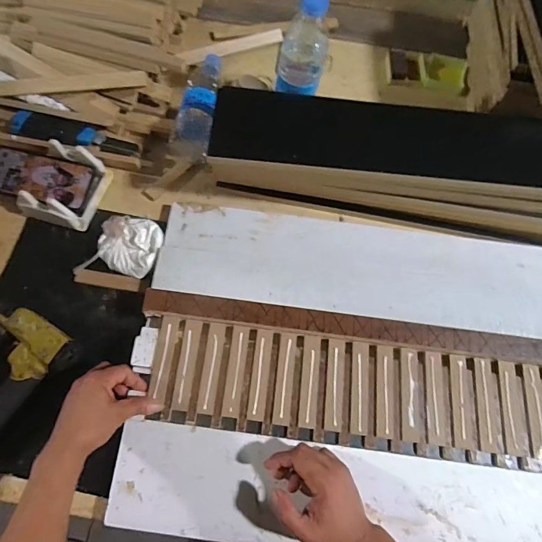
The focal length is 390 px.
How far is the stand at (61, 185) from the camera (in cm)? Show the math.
Edge pixels: (22, 170), (105, 193)
True span ≈ 12.9 cm
Apparent span = sqrt((105 - 22)^2 + (193 - 170)^2) = 86 px
Distance from the camera = focal length * true span / apparent span = 390 * 12.9 / 86 = 58.5 cm
